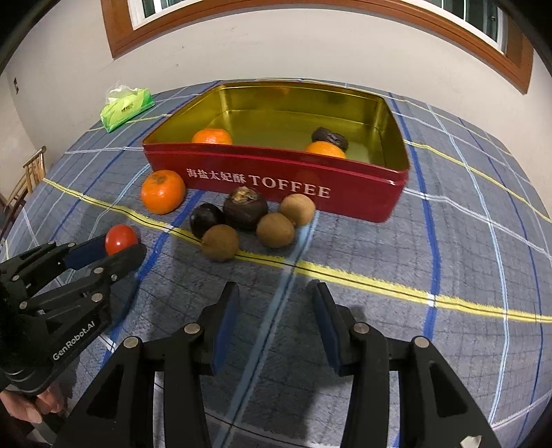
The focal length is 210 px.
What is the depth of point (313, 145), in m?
0.17
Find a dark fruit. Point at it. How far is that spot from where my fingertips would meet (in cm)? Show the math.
Where the fingertips would meet: at (275, 291), depth ≈ 12.9 cm
Dark fruit: at (207, 215), depth ≈ 14.3 cm
Forward = object depth - fingertip depth = 14.3 - 12.9 = 1.4 cm
Right of the fingertips ≈ -4.7 cm
Down from the fingertips ≈ -4.9 cm
Straight-line distance = √(forward² + right² + down²) = √(1.4² + (-4.7)² + (-4.9)²) = 6.9 cm
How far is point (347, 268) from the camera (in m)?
0.14
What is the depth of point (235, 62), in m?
0.49
